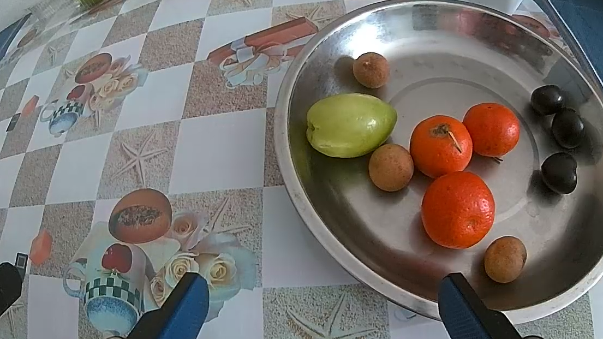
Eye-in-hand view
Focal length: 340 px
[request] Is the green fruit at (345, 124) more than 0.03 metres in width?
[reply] yes
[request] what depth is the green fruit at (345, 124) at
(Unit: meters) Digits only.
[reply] 0.181
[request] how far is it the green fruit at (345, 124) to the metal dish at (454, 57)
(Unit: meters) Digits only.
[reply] 0.128
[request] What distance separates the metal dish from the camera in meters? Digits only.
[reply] 0.236
